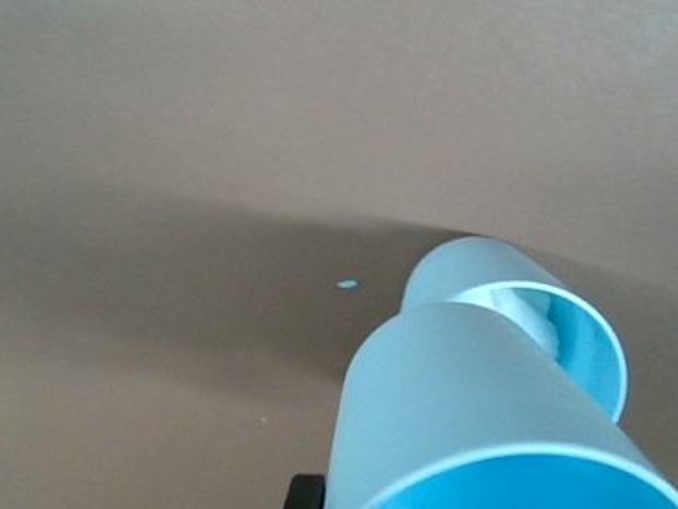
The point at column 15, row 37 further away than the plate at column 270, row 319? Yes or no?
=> I can't see the plate here.
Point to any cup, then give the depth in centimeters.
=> column 490, row 449, 10.9 cm
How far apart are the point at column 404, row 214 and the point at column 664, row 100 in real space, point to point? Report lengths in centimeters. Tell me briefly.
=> I'd say 11.0 cm.
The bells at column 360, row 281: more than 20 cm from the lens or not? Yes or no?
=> I don't see any bells in this image.
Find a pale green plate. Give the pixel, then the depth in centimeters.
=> I don't see a pale green plate.
